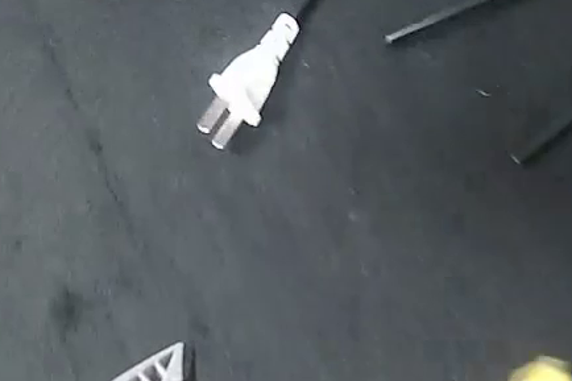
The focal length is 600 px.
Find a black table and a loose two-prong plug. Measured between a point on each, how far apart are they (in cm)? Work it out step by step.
Black table: at (11, 160), depth ≈ 26.9 cm
Loose two-prong plug: at (239, 86), depth ≈ 21.7 cm
Gap across the image ≈ 10.2 cm
Depth gap = 26.9 - 21.7 = 5.2 cm
Distance = sqrt(gap across the image^2 + depth gap^2) = sqrt(10.2^2 + 5.2^2) = 11.4 cm
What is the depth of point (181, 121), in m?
0.241
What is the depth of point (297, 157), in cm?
22.5
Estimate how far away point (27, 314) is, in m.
0.266
